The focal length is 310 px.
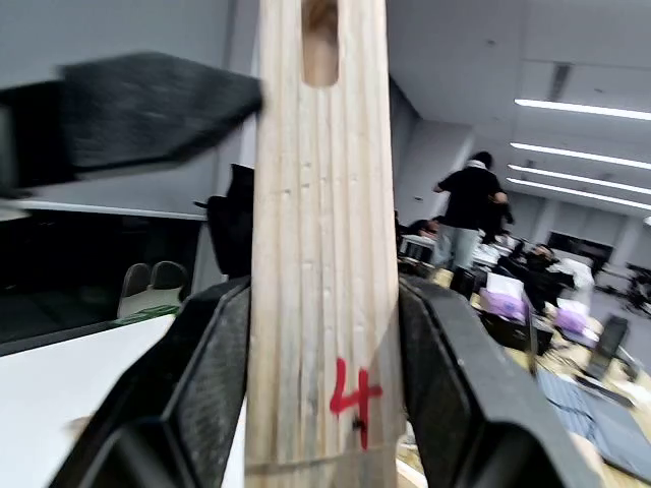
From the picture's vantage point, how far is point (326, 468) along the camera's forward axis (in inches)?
3.04

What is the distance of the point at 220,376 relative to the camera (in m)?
0.07

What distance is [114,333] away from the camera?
580 millimetres

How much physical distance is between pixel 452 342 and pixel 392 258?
30 mm

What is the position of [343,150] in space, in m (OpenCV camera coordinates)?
(0.005, -0.032, 0.088)

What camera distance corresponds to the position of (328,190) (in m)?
0.09

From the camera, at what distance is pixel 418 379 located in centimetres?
7.2

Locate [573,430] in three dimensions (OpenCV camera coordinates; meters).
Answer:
(0.488, 0.329, 0.603)

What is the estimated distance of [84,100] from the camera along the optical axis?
0.08 m

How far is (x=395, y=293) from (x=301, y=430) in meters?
0.04

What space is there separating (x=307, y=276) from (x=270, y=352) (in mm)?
22

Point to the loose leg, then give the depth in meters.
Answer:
(320, 233), 0.085 meters

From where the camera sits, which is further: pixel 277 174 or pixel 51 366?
pixel 51 366

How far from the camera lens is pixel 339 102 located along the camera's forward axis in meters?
0.09

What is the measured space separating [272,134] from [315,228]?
0.03 m

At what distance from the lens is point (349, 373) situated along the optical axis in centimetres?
7.8

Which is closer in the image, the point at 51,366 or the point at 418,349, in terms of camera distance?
the point at 418,349
